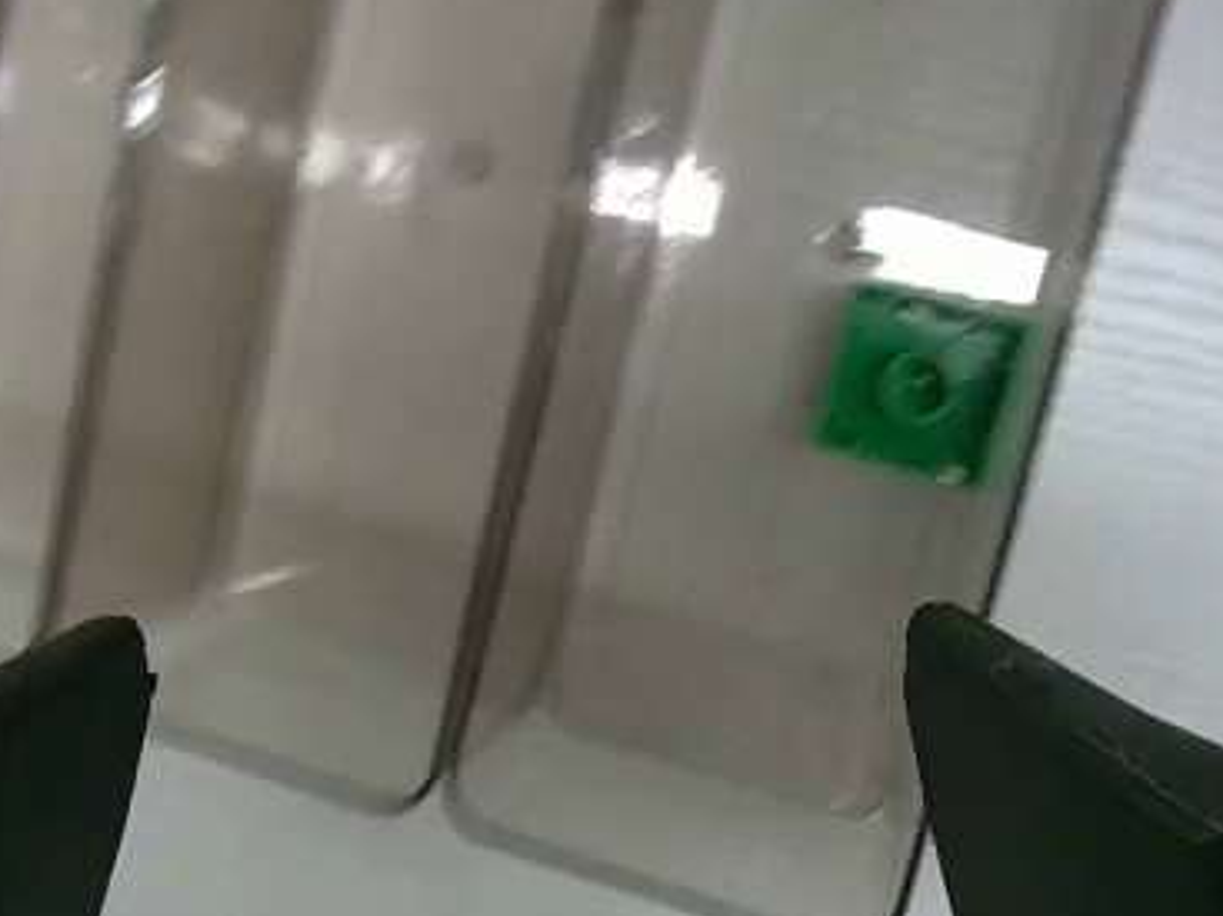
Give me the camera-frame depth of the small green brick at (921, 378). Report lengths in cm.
about 23.6 cm
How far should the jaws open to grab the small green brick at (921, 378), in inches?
about 1.2 in
